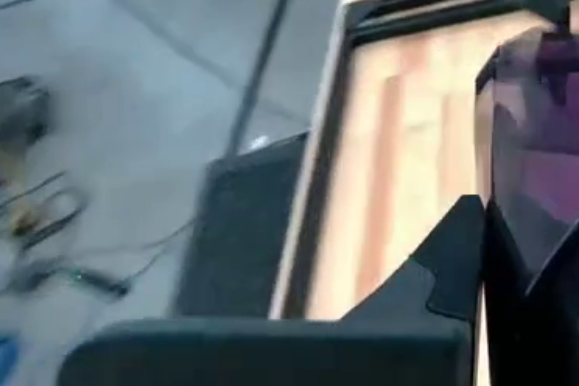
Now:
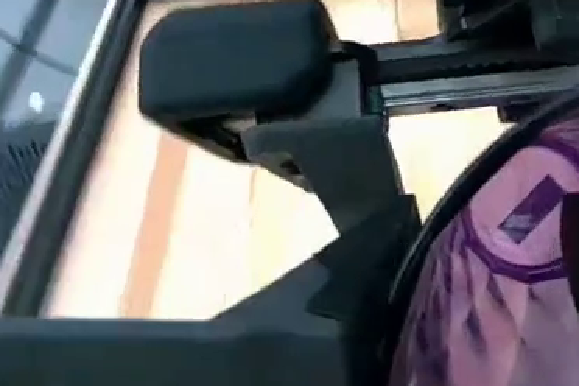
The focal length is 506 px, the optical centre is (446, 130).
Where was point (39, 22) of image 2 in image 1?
[256, 81]
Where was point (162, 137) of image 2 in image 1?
[377, 136]
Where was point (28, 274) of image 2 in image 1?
[309, 225]
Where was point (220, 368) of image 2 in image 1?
on the gripper
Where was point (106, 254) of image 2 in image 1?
[351, 212]
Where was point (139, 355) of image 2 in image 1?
on the gripper
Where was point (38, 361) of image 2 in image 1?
on the gripper
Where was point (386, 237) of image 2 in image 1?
on the gripper
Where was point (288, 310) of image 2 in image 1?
on the gripper
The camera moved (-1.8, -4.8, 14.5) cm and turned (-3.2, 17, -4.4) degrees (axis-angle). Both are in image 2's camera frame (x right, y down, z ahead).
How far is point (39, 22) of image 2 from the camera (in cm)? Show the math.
Same point in image 1: (256, 81)
Lens distortion: too large to triangulate
Estimated depth ≈ 167.7 cm
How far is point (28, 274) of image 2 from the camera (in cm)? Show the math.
Same point in image 1: (309, 225)
Lens distortion: too large to triangulate
Estimated depth ≈ 37.2 cm
